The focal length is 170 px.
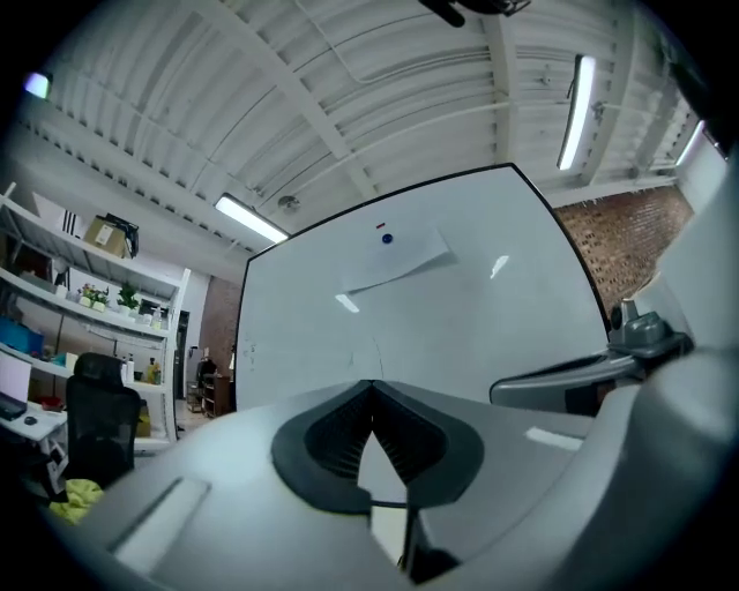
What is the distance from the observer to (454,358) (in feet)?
1.082

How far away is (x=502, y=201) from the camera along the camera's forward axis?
0.388 meters

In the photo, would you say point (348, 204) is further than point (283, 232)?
Yes

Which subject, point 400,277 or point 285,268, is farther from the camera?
point 285,268

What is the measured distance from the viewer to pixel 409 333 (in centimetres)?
38.2

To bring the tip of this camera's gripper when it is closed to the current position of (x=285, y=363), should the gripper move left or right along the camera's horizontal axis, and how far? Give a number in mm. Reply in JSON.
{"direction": "left", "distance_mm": 261}

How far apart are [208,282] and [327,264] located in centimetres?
642.4

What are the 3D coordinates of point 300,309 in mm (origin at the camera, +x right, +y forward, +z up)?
(-212, 520, -47)

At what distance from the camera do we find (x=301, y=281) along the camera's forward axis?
0.559m

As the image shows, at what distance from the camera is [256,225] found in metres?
1.429

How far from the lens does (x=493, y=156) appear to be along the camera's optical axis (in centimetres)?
132.9

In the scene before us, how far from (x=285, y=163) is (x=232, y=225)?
3.655ft

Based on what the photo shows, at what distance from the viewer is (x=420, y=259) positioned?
0.426 metres

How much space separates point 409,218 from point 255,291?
645 mm

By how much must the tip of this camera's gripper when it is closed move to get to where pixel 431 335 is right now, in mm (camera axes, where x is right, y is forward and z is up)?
(128, 253, -35)

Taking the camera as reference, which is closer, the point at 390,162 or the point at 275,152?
the point at 275,152

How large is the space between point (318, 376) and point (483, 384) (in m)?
0.393

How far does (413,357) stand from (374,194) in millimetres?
1853

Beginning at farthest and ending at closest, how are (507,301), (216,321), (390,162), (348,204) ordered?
(216,321)
(348,204)
(390,162)
(507,301)

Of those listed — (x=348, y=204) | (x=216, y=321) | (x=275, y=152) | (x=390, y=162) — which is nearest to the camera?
(x=275, y=152)

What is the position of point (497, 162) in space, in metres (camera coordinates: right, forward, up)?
(1.375, 1.346, 1.429)

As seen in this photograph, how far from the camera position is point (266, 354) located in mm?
521

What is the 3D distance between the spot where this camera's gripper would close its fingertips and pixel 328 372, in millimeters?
364

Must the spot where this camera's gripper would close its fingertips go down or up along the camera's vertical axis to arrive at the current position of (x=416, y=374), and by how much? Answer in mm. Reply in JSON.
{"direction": "down", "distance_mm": 118}

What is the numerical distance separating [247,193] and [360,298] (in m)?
1.940

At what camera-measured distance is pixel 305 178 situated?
148.4 centimetres

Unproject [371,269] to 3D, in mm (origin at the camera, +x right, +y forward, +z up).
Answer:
(6, 471, 69)
